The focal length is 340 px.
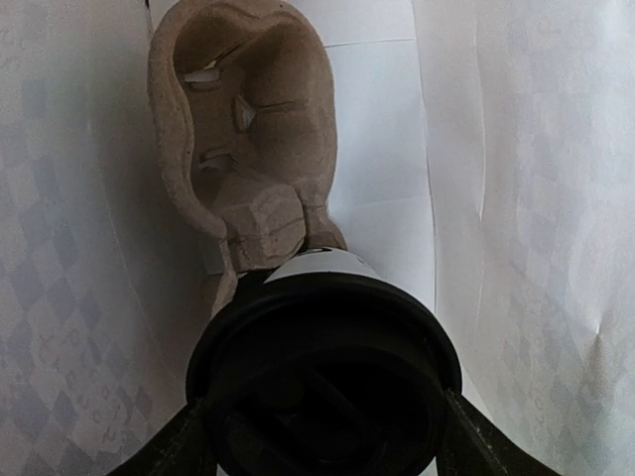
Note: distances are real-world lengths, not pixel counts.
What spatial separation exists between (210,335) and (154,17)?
7.37 inches

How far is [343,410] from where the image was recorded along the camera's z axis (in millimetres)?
80

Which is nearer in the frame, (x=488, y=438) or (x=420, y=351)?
(x=488, y=438)

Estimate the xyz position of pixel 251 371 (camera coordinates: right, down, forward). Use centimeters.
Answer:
(-1.7, 3.2, 7.5)

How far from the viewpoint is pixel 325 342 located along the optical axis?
75 mm

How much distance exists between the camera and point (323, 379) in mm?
78

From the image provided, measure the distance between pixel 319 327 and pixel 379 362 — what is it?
0.02 m

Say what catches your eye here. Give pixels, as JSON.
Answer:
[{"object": "brown pulp carrier", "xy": [238, 149]}]

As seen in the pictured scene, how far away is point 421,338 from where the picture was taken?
0.298 ft

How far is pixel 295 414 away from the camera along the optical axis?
3.33 inches

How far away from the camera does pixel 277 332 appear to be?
8.2 cm

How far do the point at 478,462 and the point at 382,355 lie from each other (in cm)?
3.8

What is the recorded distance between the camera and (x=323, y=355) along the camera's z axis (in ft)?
0.24

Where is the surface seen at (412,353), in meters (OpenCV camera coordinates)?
(0.023, 0.030, 0.081)

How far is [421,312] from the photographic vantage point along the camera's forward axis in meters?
0.09

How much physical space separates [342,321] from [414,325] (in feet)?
0.08
